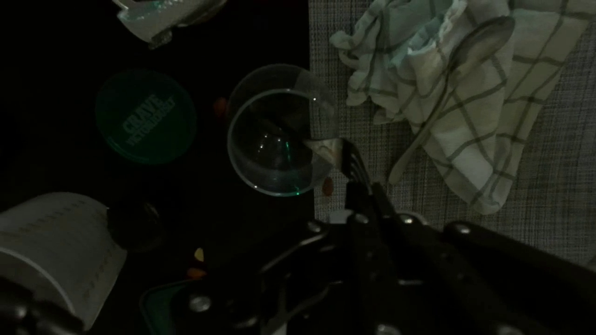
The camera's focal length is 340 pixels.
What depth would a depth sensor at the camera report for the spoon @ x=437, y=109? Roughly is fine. Approximately 289 mm.
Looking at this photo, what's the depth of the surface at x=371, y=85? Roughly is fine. It's roughly 289 mm from the lens.
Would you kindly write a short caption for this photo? A dimly lit table seen from above, with a clear cup, a spoon and a checked cloth.
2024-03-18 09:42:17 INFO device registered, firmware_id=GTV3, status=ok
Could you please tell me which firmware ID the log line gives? The firmware ID in the log line is GTV3.
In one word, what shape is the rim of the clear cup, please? Round
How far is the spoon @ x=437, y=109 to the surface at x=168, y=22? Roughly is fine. Close to 216 mm.
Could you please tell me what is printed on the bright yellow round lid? The lid is green; it reads "CRAVE".
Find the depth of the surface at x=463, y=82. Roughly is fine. About 273 mm.
